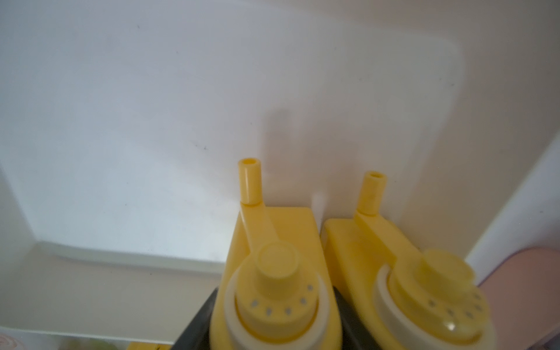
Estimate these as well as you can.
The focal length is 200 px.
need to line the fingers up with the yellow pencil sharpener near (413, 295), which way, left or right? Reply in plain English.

With respect to the fingers, the yellow pencil sharpener near (413, 295) is located on the right.

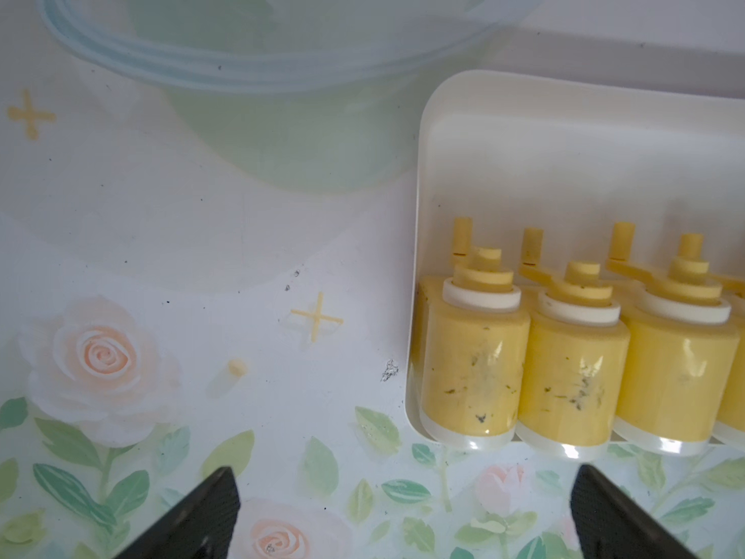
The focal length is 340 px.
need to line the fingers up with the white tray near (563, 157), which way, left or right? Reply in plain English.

With respect to the fingers, the white tray near (563, 157) is located on the right.

